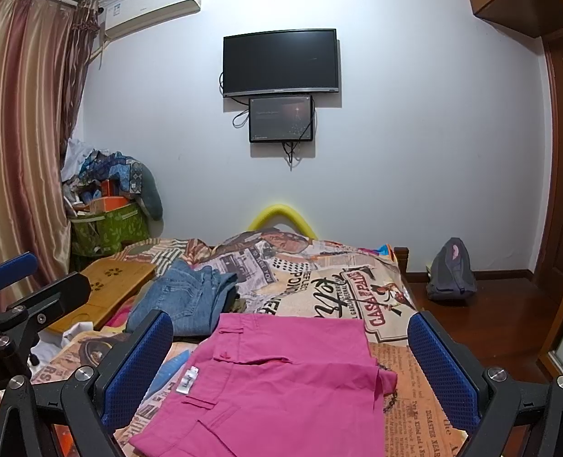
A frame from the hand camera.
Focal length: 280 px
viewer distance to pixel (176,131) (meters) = 1.83
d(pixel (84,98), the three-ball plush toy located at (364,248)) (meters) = not in frame
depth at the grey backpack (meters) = 1.53
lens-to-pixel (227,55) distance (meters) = 1.57
